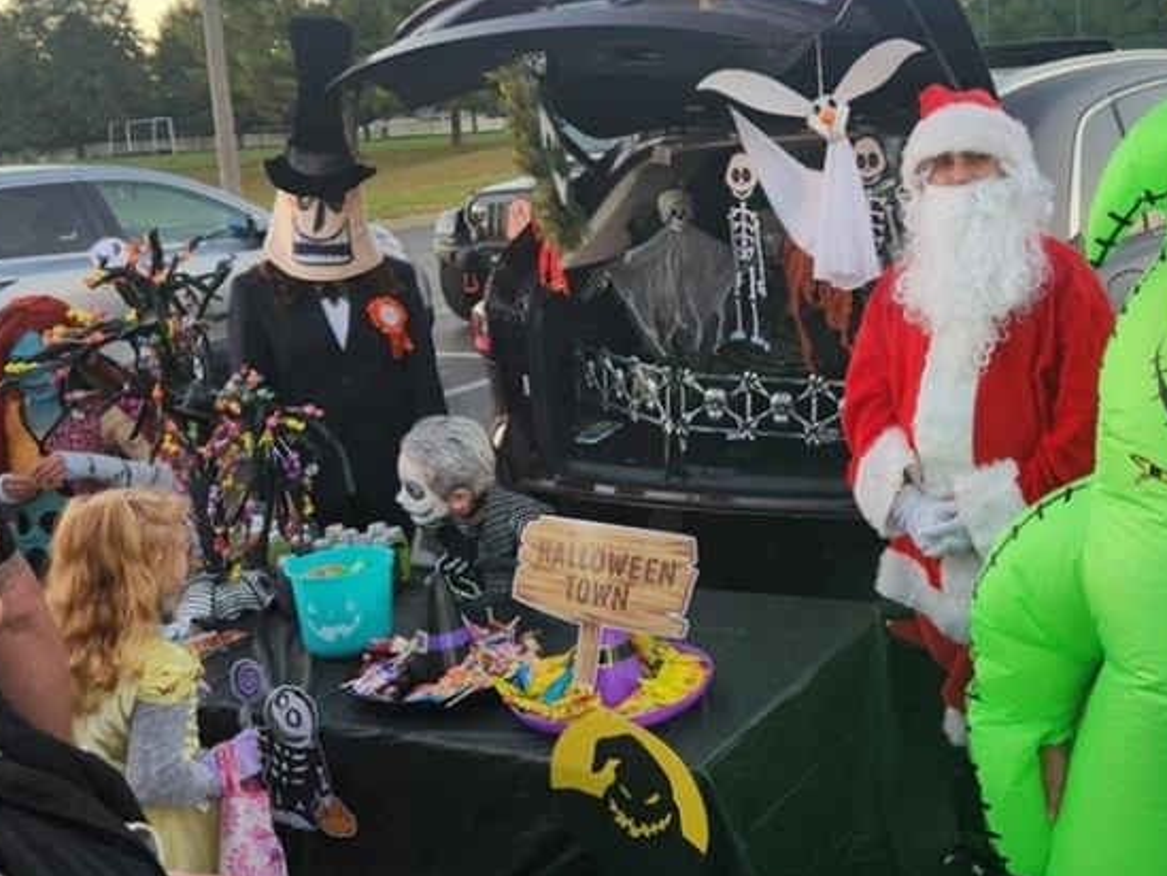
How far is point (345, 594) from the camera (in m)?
2.639
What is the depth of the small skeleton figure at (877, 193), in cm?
384.0
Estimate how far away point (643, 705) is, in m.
2.377
